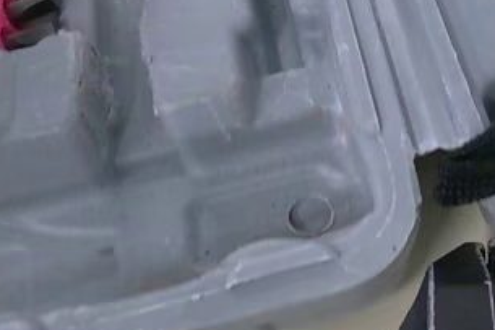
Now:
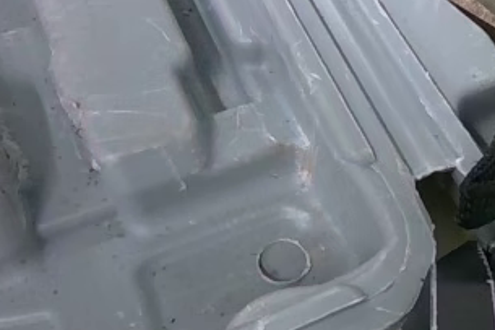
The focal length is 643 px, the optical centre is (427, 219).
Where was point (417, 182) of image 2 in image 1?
[417, 157]
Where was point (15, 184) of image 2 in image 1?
[104, 122]
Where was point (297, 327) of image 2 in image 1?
[269, 273]
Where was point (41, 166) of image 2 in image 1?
[125, 109]
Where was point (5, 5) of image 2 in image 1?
out of view
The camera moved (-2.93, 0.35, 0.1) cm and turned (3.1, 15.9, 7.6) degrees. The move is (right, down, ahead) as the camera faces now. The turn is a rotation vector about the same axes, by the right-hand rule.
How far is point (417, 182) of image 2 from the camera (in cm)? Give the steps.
In image 1: (417, 157)
Lens distortion: small
Corrected for the turn = (417, 157) rotated by (-3.1, -15.9, -7.6) degrees = (228, 204)
Shift in x = 228 - 417 = -189 px
Pixels from centre = 228 - 427 = -199 px
Depth = (focal length * move right - pixels from centre * move ahead) / shift = (643 * (-2.93) - (-199) * 0.1) / (-189) = (-1883.99 - (-19.9)) / (-189) = -1864.09 / (-189) = 9.9 cm
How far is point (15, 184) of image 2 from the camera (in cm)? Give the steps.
In image 1: (104, 122)
Lens distortion: small
Corrected for the turn = (104, 122) rotated by (-3.1, -15.9, -7.6) degrees = (-171, 207)
Shift in x = -171 - 15 = -186 px
Pixels from centre = -171 - 427 = -598 px
Depth = (focal length * move right - pixels from centre * move ahead) / shift = (643 * (-2.93) - (-598) * 0.1) / (-186) = (-1883.99 - (-59.8)) / (-186) = -1824.19 / (-186) = 9.8 cm
